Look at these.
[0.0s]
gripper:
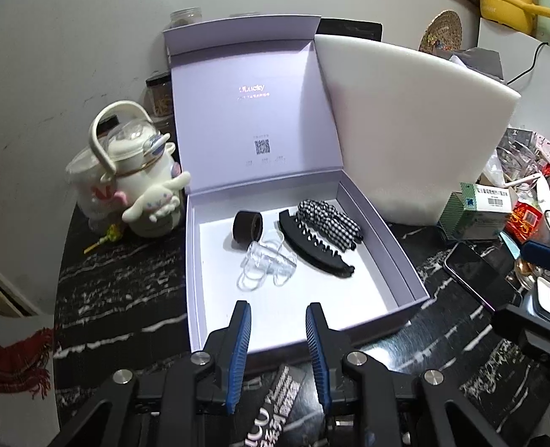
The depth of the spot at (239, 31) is thirty centimetres.
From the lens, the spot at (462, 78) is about twenty centimetres away.
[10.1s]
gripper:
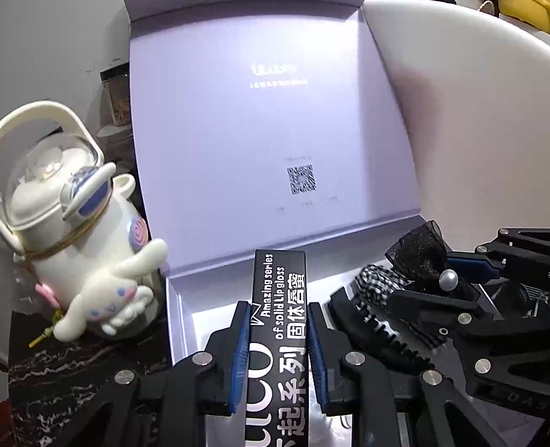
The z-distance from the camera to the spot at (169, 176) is sixteen centimetres.
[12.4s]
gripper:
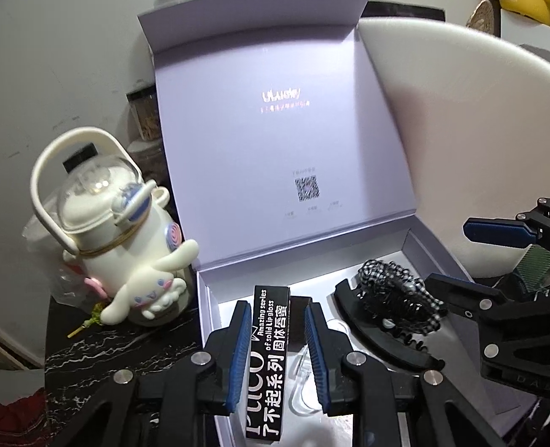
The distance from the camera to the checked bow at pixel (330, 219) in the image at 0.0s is thirty-three centimetres.
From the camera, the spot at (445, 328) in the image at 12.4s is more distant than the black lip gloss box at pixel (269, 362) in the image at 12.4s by four centimetres.
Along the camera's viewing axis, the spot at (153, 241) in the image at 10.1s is fourteen centimetres out.
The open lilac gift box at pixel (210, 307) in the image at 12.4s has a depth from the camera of twenty-one centimetres.
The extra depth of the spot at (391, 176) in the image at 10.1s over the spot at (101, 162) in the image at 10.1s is seven centimetres.
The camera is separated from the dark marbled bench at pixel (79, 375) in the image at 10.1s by fifteen centimetres.
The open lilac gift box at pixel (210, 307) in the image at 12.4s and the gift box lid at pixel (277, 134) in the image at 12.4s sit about sixteen centimetres from each other.
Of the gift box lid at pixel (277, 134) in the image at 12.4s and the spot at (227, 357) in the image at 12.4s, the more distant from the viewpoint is the gift box lid at pixel (277, 134) in the image at 12.4s.
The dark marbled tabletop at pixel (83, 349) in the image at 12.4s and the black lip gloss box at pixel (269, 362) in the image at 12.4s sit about twenty-three centimetres from each other.
